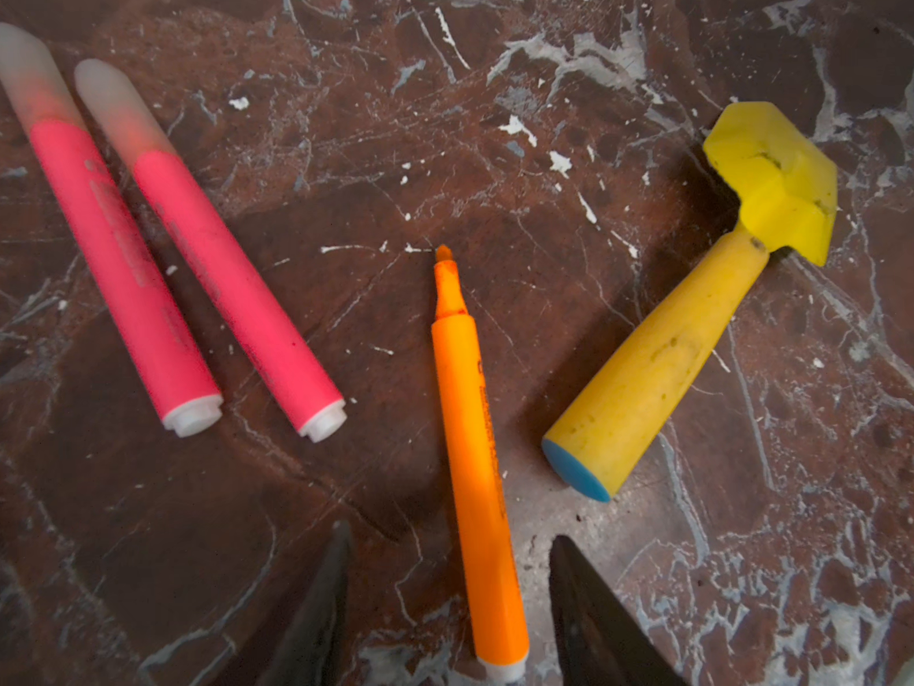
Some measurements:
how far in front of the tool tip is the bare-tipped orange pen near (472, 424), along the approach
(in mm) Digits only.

34

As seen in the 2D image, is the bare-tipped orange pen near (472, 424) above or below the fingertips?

above

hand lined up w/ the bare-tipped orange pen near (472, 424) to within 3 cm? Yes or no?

yes

